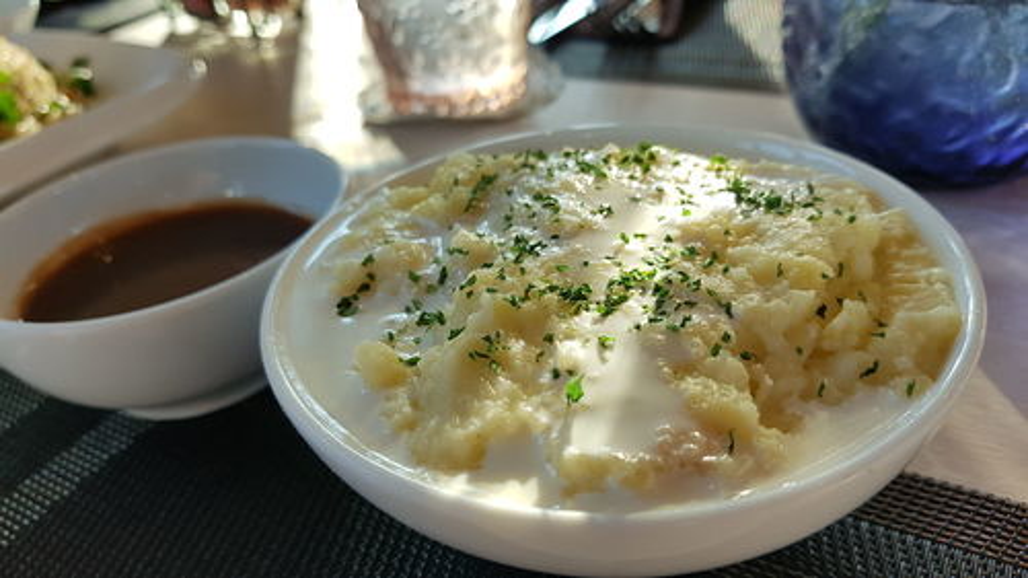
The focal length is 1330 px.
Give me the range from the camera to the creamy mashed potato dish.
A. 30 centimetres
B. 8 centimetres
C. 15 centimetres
A
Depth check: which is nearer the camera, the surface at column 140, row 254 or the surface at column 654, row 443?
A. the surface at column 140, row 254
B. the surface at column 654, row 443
B
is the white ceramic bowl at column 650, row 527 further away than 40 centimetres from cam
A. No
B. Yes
A
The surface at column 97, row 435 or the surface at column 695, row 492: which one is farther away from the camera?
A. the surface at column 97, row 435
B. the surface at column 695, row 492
A
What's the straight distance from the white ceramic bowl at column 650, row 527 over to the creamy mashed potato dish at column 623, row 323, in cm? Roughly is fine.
6 centimetres.
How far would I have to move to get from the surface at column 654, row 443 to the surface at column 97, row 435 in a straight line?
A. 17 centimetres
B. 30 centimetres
A
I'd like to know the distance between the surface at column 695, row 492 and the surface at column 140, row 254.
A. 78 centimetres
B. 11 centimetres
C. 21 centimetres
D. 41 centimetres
C
